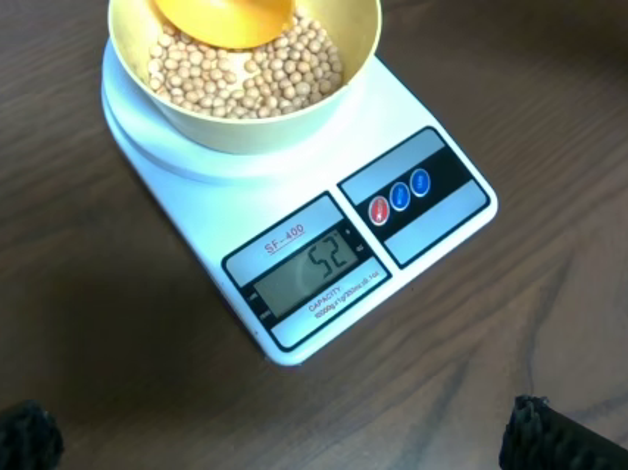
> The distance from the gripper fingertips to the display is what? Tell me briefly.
roughly 15.0 centimetres
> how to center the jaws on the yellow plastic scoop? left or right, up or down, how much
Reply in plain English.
Needs 2.3 centimetres to the left and 7.6 centimetres up to point at the yellow plastic scoop.
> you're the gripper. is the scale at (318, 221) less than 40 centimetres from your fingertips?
Yes
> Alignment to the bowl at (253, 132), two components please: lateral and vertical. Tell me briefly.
About 1.3 centimetres to the left and 3.1 centimetres up.
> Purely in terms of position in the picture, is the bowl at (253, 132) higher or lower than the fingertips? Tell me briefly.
The bowl at (253, 132) is higher in the picture.
